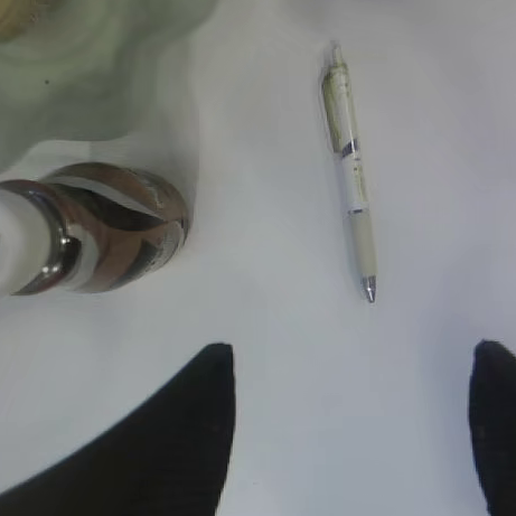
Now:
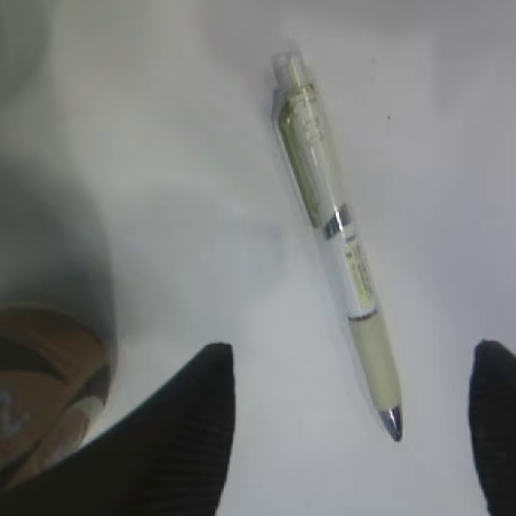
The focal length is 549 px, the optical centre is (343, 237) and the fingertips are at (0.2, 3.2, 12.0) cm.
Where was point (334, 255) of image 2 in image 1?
[345, 168]
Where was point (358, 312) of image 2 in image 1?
[355, 207]
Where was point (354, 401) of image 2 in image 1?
[343, 272]
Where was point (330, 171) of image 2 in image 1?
[350, 116]
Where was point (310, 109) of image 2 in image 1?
[343, 77]
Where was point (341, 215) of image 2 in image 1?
[354, 144]
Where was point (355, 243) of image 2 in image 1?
[360, 163]
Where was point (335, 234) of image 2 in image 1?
[348, 154]
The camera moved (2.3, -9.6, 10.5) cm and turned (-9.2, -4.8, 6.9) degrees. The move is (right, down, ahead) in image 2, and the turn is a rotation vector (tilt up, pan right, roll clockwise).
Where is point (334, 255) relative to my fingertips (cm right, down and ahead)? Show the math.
In image 1: (345, 168)
Lens distortion: small
Corrected for the turn = (345, 168) rotated by (9.2, 4.8, -6.9) degrees = (378, 73)
Disparity in y = 73 - 255 = -182 px
Pixels from centre = 73 - 237 = -164 px
Depth = (focal length * move down - pixels from centre * move ahead) / disparity = (549 * (-9.6) - (-164) * 10.5) / (-182) = (-5270.4 - (-1722)) / (-182) = -3548.4 / (-182) = 19.5 cm
Right of the camera = (x - centre x) * depth / focal length = (334 - 343) * 19.5 / 549 = -0.3 cm
Down from the camera = (y - centre y) * depth / focal length = (255 - 237) * 19.5 / 549 = 0.6 cm
From the fingertips = (right, down, depth) - fingertips = (-0.3, 0.6, 19.5) - (0.2, 3.2, 12.0) = (-0.5, -2.6, 7.5) cm
Would closing now pinch that exact spot? no
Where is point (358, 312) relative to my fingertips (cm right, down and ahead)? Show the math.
In image 1: (355, 207)
Lens distortion: small
Corrected for the turn = (355, 207) rotated by (9.2, 4.8, -6.9) degrees = (393, 113)
Disparity in y = 113 - 312 = -199 px
Pixels from centre = 113 - 237 = -124 px
Depth = (focal length * move down - pixels from centre * move ahead) / disparity = (549 * (-9.6) - (-124) * 10.5) / (-199) = (-5270.4 - (-1302)) / (-199) = -3968.4 / (-199) = 19.9 cm
Right of the camera = (x - centre x) * depth / focal length = (358 - 343) * 19.9 / 549 = 0.5 cm
Down from the camera = (y - centre y) * depth / focal length = (312 - 237) * 19.9 / 549 = 2.7 cm
From the fingertips = (right, down, depth) - fingertips = (0.5, 2.7, 19.9) - (0.2, 3.2, 12.0) = (0.3, -0.5, 7.9) cm
Would closing now pinch that exact spot? no
